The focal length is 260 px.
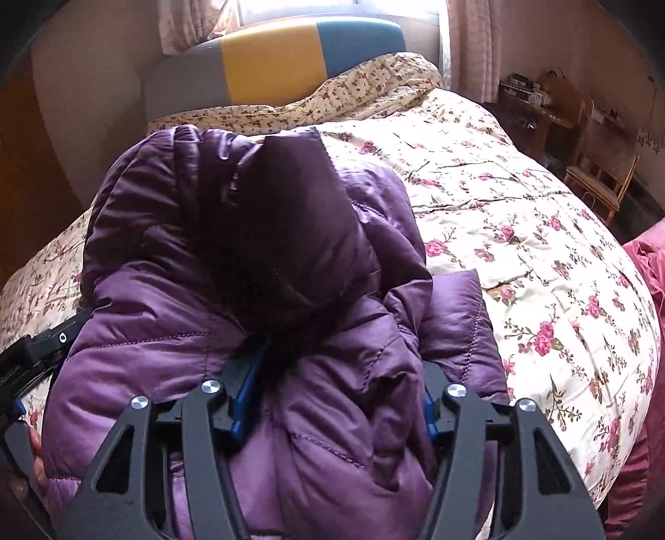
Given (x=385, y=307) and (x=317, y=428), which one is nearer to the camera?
(x=317, y=428)

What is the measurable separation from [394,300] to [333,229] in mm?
40

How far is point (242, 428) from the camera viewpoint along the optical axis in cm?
6.8

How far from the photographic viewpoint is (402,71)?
0.731 m

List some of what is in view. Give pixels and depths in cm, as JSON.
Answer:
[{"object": "floral bed", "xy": [520, 232], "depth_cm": 20.6}]

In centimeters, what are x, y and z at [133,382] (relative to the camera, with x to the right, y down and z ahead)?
(-8.3, 4.4, 7.7)

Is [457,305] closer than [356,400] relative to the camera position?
No

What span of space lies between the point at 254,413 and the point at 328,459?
32 millimetres

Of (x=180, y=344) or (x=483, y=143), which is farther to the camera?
(x=483, y=143)

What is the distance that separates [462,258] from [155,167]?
226 millimetres

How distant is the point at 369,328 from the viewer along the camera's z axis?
0.314 feet

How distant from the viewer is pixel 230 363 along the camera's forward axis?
9.1 centimetres

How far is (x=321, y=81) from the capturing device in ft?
2.476

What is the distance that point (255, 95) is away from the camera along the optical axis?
0.734 meters

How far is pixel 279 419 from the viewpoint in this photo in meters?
0.081

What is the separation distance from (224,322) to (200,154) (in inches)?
3.44

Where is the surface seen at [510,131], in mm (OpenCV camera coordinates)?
(1039, -854, 1024)

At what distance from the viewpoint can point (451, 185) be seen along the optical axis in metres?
0.262
